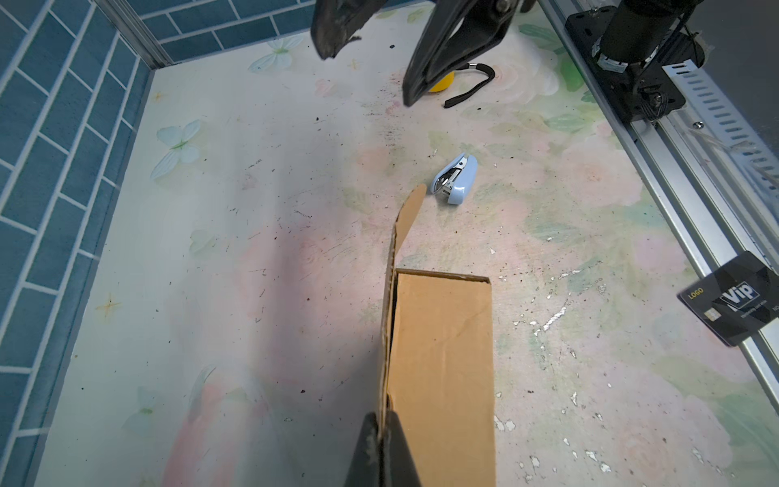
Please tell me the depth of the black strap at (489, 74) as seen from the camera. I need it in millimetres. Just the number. 398
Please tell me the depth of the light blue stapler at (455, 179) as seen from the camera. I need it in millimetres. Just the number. 321
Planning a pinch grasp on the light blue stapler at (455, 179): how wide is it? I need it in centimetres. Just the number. 3.8
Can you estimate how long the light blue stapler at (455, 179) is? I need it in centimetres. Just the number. 5.6
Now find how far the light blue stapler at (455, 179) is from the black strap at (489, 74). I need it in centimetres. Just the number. 19.7
